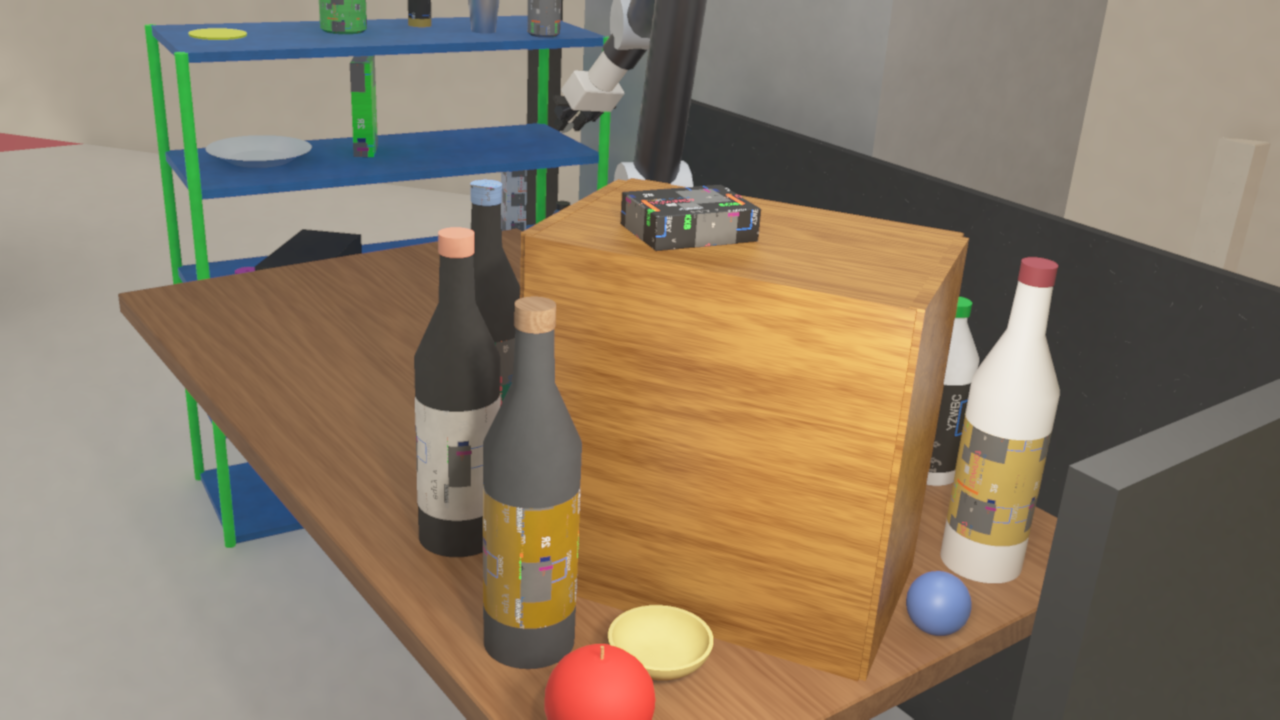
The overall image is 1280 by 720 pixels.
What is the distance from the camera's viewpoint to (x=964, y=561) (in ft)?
3.671

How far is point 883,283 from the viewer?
2.931 ft

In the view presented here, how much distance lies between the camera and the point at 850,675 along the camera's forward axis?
97.7 cm

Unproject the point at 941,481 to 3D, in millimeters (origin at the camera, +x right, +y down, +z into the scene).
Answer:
(321, 129, 1280)

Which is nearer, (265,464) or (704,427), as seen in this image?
(704,427)

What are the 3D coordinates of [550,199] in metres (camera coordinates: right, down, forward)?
(-0.257, -0.460, 3.448)

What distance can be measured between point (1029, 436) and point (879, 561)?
0.218m

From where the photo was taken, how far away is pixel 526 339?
2.881 feet

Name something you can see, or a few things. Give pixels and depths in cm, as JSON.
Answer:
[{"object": "bottle", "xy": [454, 406], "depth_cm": 104.6}]

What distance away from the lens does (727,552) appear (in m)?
0.982

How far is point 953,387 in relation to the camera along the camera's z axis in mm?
1235

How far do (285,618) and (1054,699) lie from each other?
6.129 feet

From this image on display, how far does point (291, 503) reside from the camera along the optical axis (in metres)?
1.209

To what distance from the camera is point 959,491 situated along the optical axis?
1108 millimetres

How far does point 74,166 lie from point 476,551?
4144mm

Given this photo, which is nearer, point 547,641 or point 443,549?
point 547,641

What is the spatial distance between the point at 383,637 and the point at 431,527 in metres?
1.065
